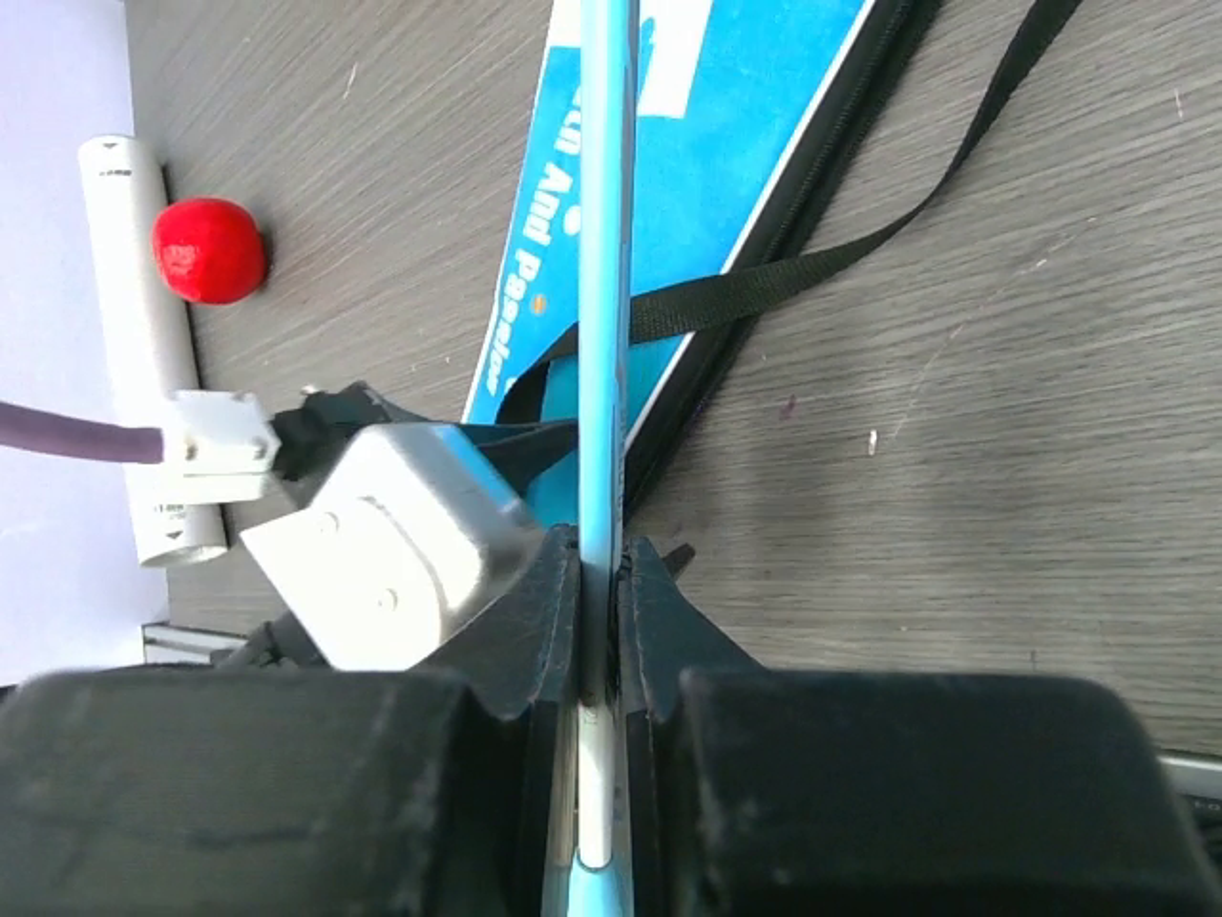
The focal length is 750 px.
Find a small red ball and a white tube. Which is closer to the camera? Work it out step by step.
Small red ball: at (210, 256), depth ≈ 52.9 cm
White tube: at (149, 358), depth ≈ 63.3 cm
Compare the depths: 52.9 < 63.3
Answer: small red ball
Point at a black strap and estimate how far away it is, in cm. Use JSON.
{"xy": [701, 304], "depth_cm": 26.6}
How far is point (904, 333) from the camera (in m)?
0.253
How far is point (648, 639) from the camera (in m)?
0.091
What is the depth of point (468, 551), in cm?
14.0
